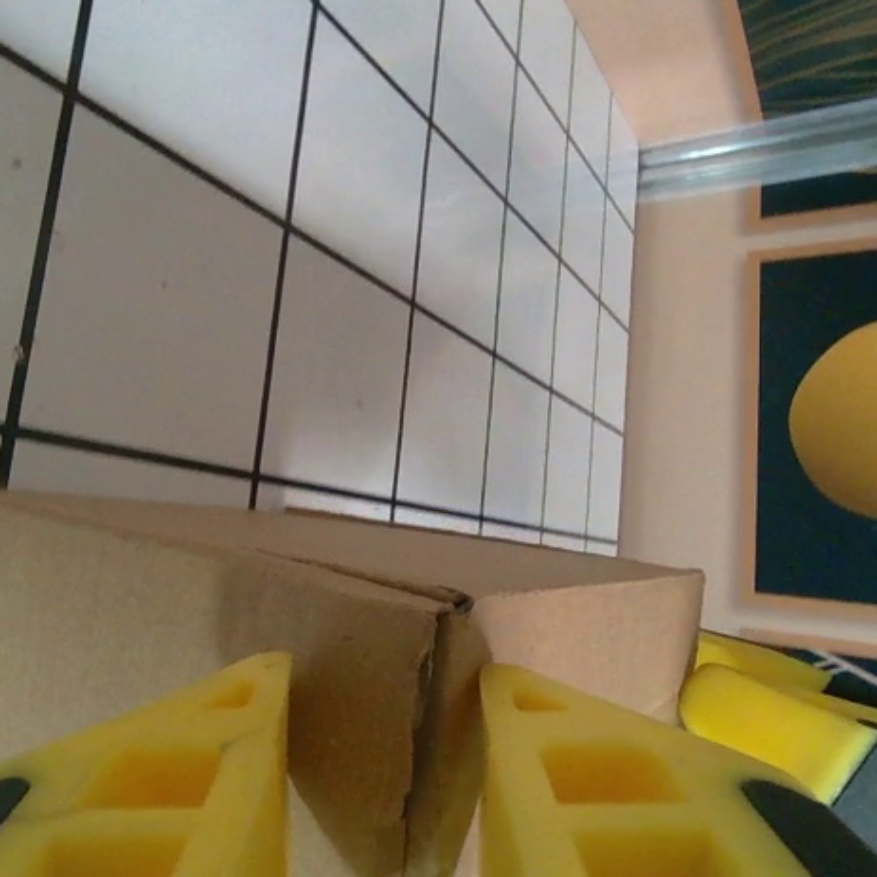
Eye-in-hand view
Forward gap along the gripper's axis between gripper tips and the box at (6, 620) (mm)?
approximately 32 millimeters
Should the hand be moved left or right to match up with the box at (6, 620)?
left
